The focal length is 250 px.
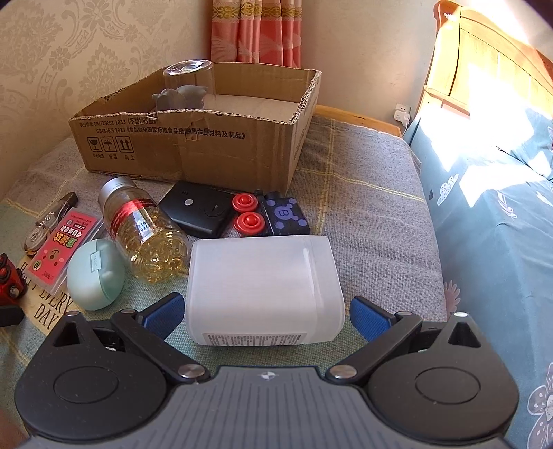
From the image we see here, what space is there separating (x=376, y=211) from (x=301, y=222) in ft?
0.326

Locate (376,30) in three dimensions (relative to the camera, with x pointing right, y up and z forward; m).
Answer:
(0.541, 1.033, 0.883)

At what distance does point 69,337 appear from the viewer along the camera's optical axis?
66mm

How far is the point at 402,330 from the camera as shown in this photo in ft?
0.241

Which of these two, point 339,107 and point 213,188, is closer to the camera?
point 213,188

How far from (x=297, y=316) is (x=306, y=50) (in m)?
1.383

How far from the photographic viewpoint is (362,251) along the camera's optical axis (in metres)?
0.204

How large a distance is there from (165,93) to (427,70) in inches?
54.03

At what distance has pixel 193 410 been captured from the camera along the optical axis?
43 millimetres

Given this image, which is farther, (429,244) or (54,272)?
(429,244)

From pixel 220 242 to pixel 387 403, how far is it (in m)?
0.124

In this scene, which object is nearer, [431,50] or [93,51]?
[93,51]

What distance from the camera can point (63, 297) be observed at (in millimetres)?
155

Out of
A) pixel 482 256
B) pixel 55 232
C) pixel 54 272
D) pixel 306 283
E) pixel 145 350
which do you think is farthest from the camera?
pixel 482 256

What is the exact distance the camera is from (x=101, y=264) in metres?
0.154

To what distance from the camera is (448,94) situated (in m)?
0.858

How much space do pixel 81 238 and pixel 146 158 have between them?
9.9 cm

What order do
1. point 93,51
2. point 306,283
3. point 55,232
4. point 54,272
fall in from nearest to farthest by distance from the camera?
point 306,283 → point 54,272 → point 55,232 → point 93,51

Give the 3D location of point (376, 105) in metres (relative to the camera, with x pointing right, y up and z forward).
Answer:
(0.604, 0.731, 1.198)

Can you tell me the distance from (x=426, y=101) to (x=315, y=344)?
4.247 ft

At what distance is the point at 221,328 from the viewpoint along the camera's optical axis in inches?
4.81

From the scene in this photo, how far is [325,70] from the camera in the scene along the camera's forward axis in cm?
112.3

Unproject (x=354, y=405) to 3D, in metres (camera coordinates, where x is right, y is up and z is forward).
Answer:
(0.019, -0.036, 0.044)
